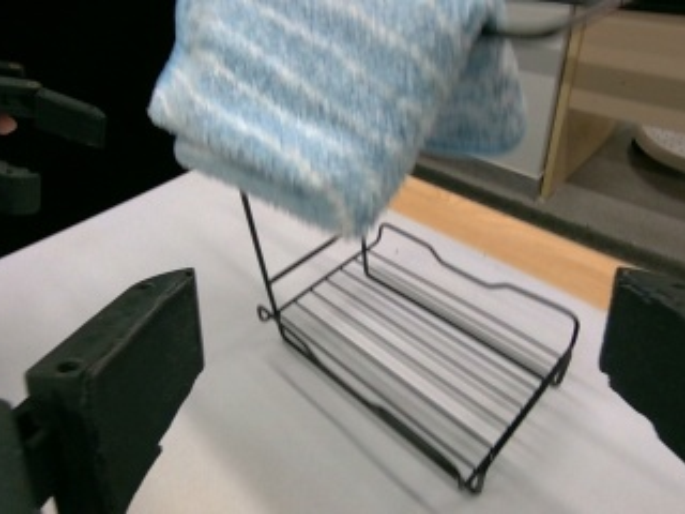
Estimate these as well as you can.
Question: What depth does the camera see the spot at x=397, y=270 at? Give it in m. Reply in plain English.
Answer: It's about 0.5 m away.

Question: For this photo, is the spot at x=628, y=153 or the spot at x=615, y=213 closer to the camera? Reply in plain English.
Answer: The spot at x=615, y=213 is nearer the lens.

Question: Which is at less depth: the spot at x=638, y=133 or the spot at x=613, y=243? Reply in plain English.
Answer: Going with the spot at x=613, y=243.

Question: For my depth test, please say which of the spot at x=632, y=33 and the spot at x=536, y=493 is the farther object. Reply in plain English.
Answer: The spot at x=632, y=33 sits farther back.

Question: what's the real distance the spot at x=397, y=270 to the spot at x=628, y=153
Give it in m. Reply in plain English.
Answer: Roughly 1.7 m.

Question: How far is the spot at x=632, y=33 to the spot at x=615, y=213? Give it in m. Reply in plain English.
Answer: Around 0.5 m, point to point.

